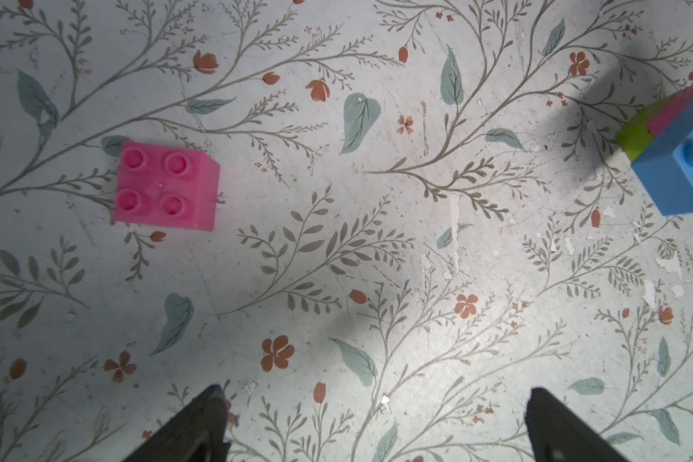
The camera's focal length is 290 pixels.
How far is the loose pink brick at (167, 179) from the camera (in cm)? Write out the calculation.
True span ~ 3.2 cm
Edges: (162, 226), (172, 147)
Span in pixels = sqrt((172 - 162)**2 + (226 - 147)**2) = 80 px
Distance from the camera = focal length * true span / span in pixels = 290 * 3.2 / 80 = 11.6 cm
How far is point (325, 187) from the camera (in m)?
0.154
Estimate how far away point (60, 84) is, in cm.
13.3
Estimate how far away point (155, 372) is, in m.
0.136
